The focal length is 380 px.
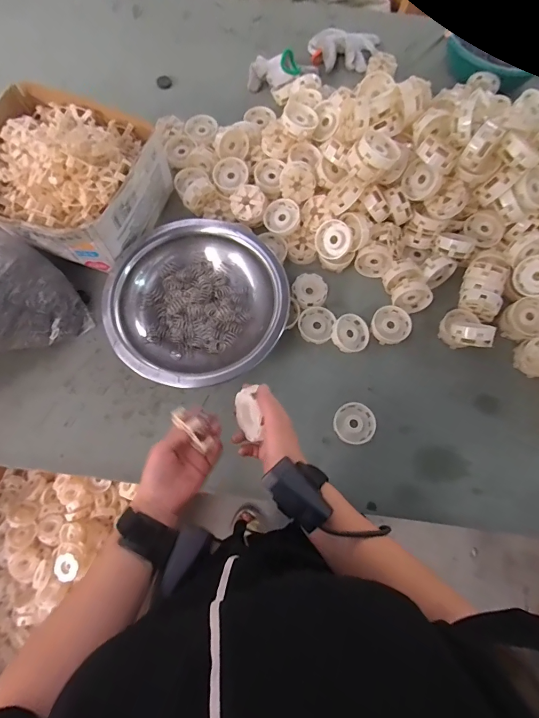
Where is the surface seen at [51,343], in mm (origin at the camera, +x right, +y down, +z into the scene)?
(-386, -27, 669)

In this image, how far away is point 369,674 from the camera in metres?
0.265

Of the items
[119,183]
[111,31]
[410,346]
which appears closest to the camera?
[119,183]

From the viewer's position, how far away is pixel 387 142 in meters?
0.630

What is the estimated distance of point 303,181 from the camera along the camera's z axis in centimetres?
69.0

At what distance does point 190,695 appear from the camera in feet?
0.695

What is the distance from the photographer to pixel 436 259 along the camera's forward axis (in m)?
0.680

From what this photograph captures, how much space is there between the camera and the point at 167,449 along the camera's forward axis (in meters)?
0.442

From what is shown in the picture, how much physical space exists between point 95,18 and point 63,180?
656 mm

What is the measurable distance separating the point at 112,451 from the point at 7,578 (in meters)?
0.690

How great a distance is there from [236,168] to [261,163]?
5.1 centimetres

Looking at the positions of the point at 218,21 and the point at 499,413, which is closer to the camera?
the point at 499,413

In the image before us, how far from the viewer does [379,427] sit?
25.96 inches

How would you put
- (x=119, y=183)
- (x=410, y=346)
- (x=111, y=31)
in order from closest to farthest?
(x=119, y=183)
(x=410, y=346)
(x=111, y=31)

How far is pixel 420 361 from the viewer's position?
2.227ft

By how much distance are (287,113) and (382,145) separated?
0.709 ft

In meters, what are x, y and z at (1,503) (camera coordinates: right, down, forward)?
(-0.739, 0.399, 1.042)

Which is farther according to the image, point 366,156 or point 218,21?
point 218,21

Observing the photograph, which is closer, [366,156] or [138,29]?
[366,156]

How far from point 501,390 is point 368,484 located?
277mm

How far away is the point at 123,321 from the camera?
2.132 ft

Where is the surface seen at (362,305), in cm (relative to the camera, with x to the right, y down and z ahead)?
(17.0, -9.7, 69.3)

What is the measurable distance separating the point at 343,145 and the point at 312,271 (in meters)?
0.221
